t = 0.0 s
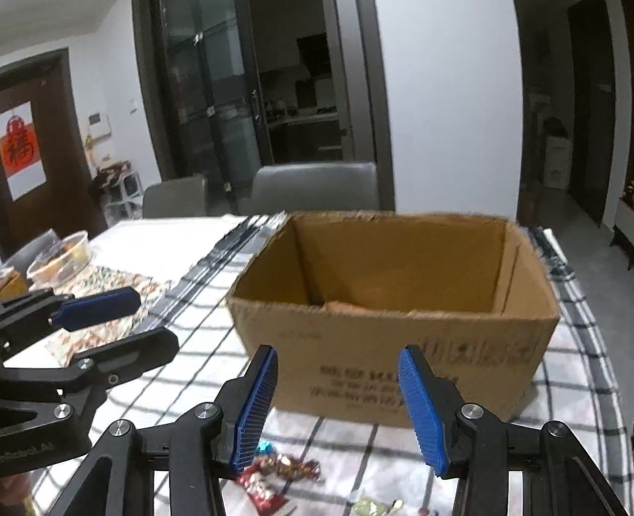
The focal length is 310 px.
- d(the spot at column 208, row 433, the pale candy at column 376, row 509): 205mm
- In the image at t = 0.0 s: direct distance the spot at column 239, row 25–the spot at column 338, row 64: 600mm
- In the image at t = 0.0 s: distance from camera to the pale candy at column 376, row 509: 179mm
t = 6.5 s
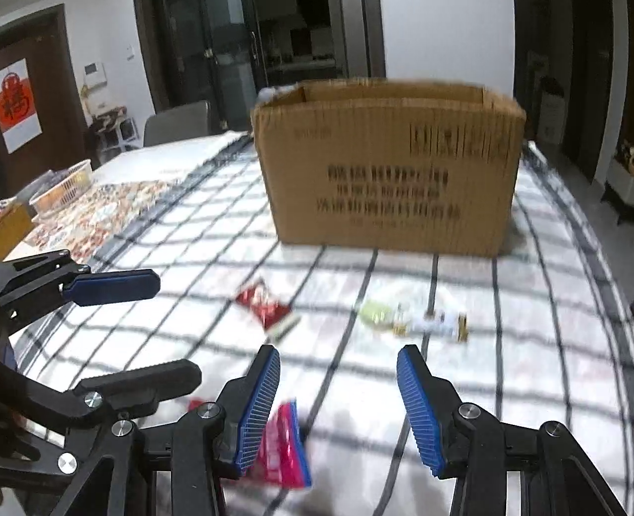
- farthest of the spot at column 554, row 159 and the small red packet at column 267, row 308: the spot at column 554, row 159
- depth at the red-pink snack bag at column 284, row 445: 158mm
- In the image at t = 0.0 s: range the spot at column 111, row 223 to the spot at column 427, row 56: 2393mm
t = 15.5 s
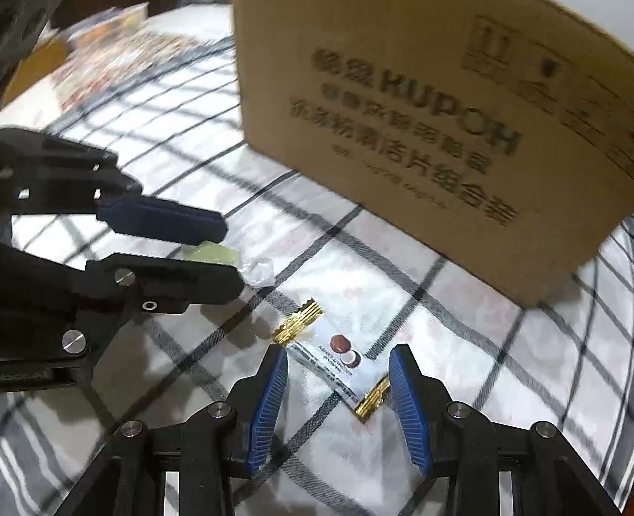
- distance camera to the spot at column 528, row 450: 55mm
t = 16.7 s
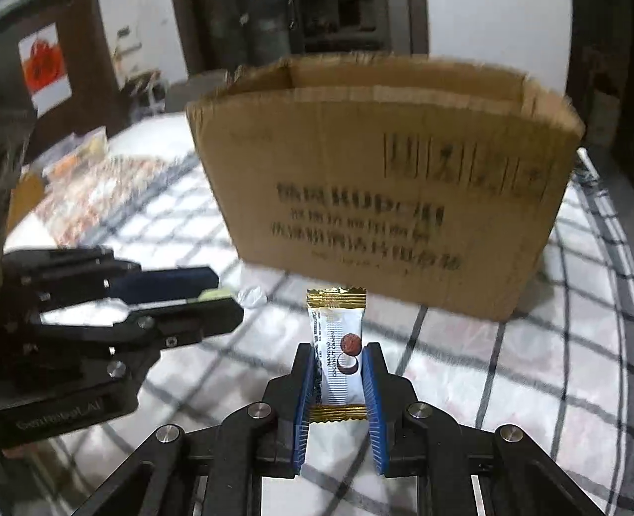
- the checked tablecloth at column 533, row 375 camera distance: 158mm
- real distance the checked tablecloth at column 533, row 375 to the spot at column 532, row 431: 41mm
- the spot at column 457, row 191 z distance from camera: 138mm
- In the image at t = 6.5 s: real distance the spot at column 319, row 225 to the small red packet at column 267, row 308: 104mm
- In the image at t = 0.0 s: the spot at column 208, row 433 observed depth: 66mm
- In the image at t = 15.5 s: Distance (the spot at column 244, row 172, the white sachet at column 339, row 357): 145mm
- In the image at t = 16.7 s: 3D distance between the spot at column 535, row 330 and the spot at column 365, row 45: 3497mm
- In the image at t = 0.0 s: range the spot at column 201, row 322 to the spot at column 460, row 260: 373mm
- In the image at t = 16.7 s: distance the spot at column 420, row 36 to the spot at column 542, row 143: 1294mm
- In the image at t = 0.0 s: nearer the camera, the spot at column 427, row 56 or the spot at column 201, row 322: the spot at column 201, row 322
